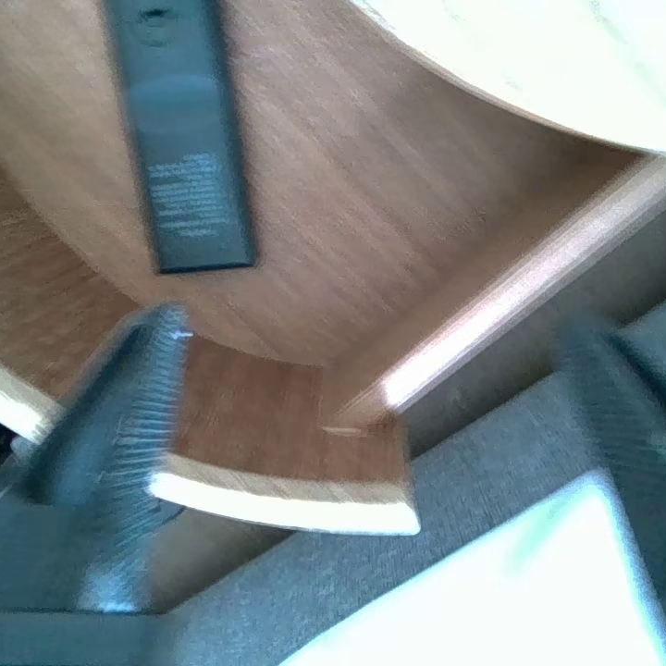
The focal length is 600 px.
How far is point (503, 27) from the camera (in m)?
0.162
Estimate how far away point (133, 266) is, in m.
0.307
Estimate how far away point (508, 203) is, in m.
0.277
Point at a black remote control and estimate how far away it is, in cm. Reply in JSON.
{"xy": [166, 30], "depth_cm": 24.5}
